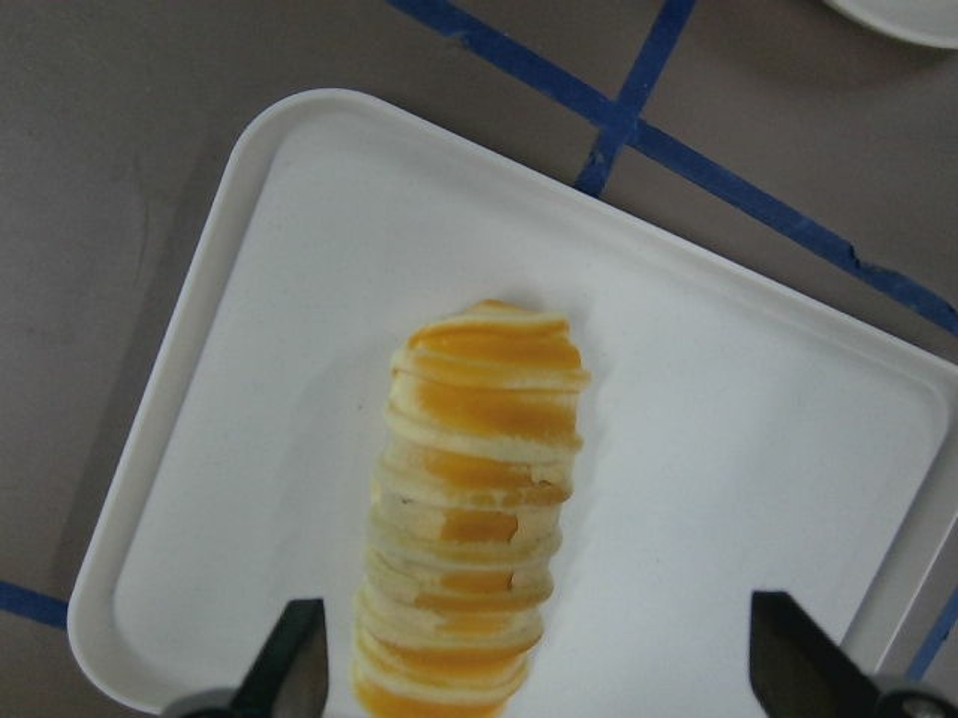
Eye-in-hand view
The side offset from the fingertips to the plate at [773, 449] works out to 0.10 m to the right.
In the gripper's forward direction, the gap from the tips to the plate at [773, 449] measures 0.12 m.
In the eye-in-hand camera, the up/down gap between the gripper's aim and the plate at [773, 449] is 0.01 m up.
